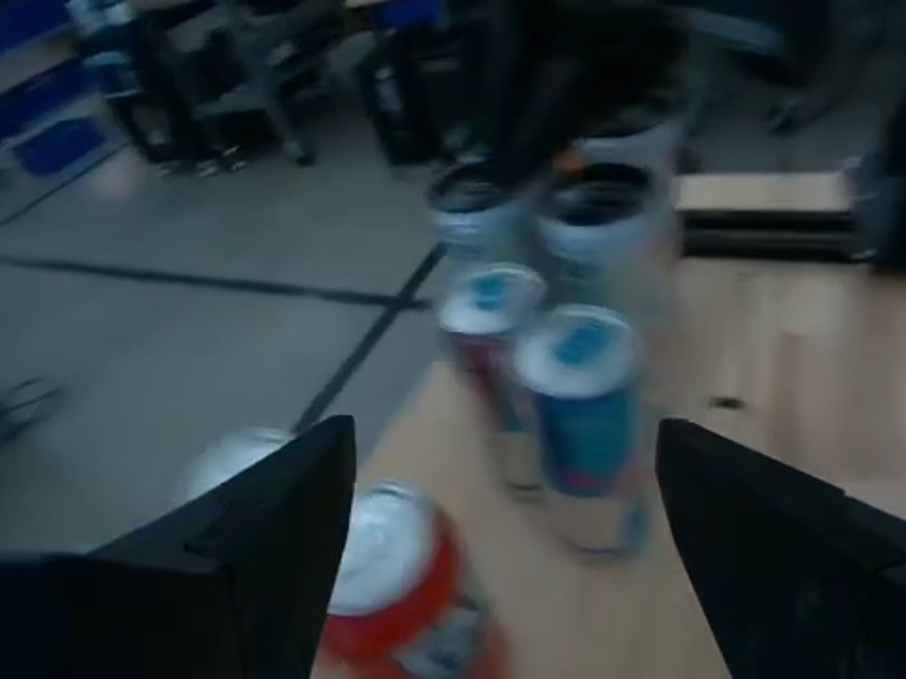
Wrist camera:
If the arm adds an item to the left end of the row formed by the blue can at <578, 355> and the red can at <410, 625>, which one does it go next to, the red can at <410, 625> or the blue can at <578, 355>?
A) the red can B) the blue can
A)
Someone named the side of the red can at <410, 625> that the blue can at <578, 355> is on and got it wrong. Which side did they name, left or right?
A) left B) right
A)
